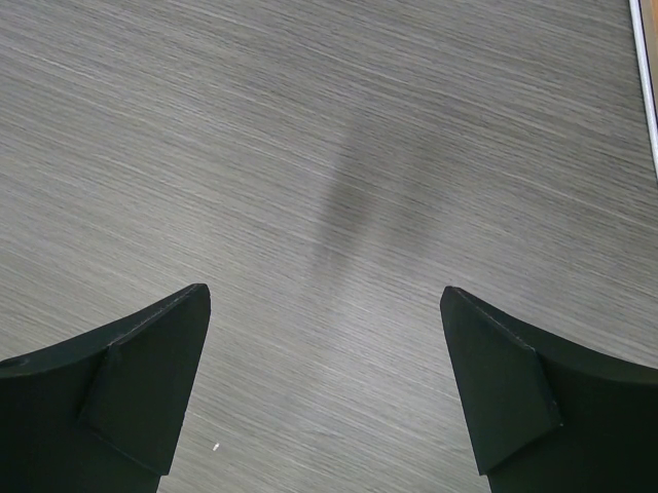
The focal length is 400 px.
- So how far is the point at (313, 187) from the point at (389, 176)?
[A] 5.2 centimetres [B] 3.0 centimetres [C] 1.7 centimetres
- A
- what is distance of the point at (10, 120) to the camera
[A] 30.8 centimetres [B] 57.1 centimetres
- A
- does the camera sit more than 70 centimetres from the point at (40, 84)
[A] No [B] Yes
- A
- The point at (313, 187) is further than the point at (39, 405) by how much?
[A] 45.8 centimetres [B] 21.3 centimetres
- B
- Judging from the image, how far is the point at (39, 405) from the point at (17, 61)?
[A] 21.6 centimetres [B] 34.2 centimetres
- B
- Estimate the camera's range to the point at (389, 176).
[A] 26.7 centimetres [B] 55.0 centimetres [C] 113.6 centimetres
- A
- In this picture, how far from the camera is the point at (17, 61)?
[A] 29.8 centimetres [B] 57.9 centimetres
- A
- distance the point at (10, 120) and the point at (212, 168)
[A] 16.9 centimetres [B] 6.6 centimetres [C] 10.5 centimetres
- A
